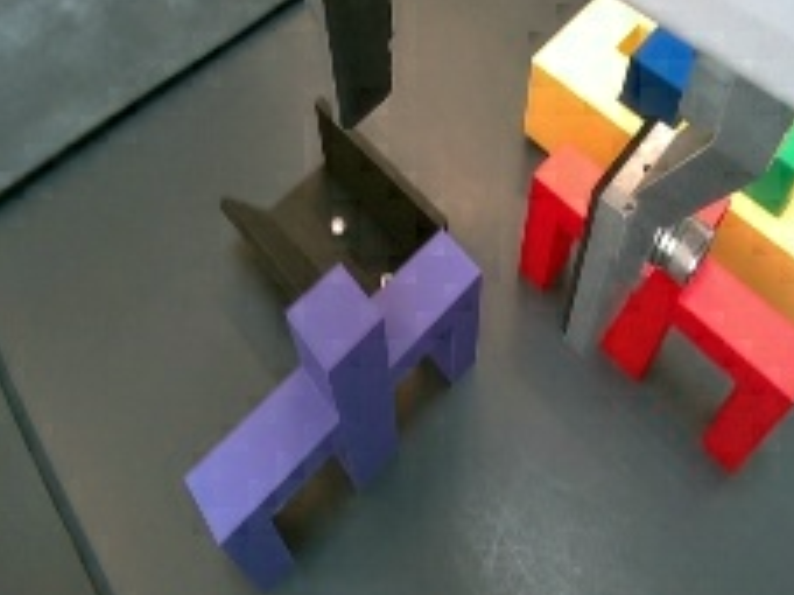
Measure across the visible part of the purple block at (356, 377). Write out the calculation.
Real size ≈ 9.7 cm
Opposite edges: (319, 281), (387, 457)
Apparent size = √((387 − 319)² + (457 − 281)²) = 189 px
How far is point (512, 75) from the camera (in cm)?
45.2
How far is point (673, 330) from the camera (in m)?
0.346
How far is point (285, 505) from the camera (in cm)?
30.0
